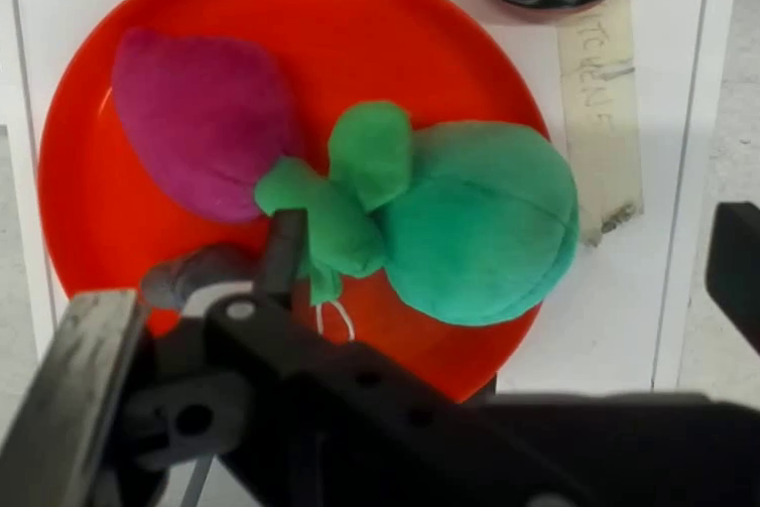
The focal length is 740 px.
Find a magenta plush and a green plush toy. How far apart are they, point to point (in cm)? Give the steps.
Magenta plush: pixel (199, 87), depth ≈ 23.0 cm
Green plush toy: pixel (440, 206), depth ≈ 21.5 cm
Gap across the image ≈ 8.2 cm
Depth gap = 23.0 − 21.5 = 1.5 cm
Distance = √(gap across the image² + depth gap²) = √(8.2² + 1.5²) = 8.3 cm
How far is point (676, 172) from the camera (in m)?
0.266
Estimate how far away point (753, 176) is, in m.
1.122
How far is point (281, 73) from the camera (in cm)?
26.7
